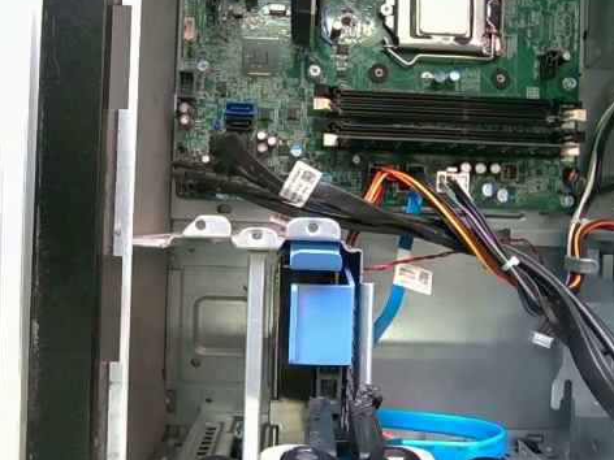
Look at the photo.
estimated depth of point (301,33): 262 mm
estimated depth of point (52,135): 146 mm
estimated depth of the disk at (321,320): 167 mm
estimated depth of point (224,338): 318 mm
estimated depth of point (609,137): 320 mm
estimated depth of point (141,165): 237 mm
